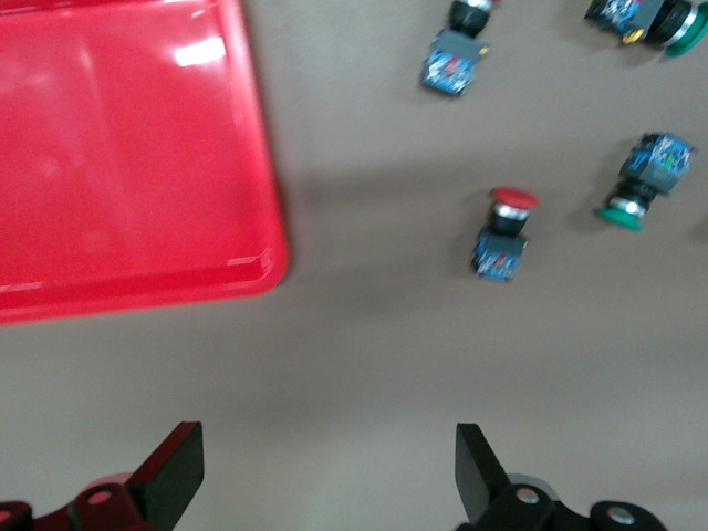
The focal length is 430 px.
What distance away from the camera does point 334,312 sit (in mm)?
420

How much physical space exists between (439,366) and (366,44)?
1.014ft

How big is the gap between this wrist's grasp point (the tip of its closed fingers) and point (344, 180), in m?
0.252

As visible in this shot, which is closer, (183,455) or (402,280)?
(183,455)

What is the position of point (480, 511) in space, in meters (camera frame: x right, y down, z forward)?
(0.034, 0.066, 0.117)

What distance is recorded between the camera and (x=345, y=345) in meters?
0.434

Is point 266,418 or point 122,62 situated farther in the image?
point 266,418

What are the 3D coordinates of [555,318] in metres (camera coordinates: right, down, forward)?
(0.200, 0.048, 0.429)

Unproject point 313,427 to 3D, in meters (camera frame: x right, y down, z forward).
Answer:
(-0.048, 0.173, 0.471)

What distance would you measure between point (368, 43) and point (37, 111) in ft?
0.896

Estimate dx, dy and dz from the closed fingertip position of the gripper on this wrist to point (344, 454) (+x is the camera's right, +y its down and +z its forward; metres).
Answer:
(-0.004, 0.147, 0.322)

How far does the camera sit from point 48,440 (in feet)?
1.543

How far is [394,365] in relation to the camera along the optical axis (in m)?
0.445

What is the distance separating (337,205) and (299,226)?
4.0 centimetres

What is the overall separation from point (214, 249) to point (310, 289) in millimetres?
96

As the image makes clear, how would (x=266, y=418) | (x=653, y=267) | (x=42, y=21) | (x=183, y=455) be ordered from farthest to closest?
(x=266, y=418) > (x=653, y=267) > (x=42, y=21) > (x=183, y=455)

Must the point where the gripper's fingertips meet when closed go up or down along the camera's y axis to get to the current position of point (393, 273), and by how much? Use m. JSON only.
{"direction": "up", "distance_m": 0.059}

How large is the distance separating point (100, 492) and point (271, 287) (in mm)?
274

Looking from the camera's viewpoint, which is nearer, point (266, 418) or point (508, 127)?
point (508, 127)

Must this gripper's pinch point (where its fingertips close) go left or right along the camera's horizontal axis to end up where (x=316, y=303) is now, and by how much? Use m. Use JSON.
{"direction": "left", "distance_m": 0.029}

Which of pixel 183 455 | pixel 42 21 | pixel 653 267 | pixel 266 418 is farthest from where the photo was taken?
pixel 266 418

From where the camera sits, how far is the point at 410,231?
1.288 feet

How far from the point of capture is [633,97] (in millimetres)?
355

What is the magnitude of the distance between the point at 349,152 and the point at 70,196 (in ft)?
0.807

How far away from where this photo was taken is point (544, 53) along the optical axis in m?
0.341

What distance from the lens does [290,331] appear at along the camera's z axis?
42.7cm

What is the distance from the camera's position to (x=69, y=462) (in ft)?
1.584
